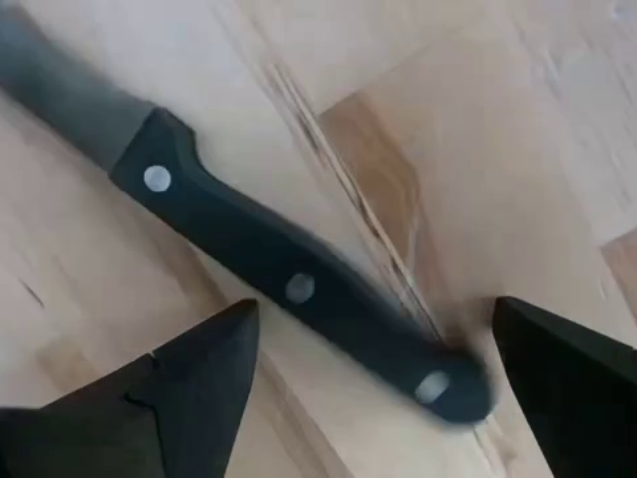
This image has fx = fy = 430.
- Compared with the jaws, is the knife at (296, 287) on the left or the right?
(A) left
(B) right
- A
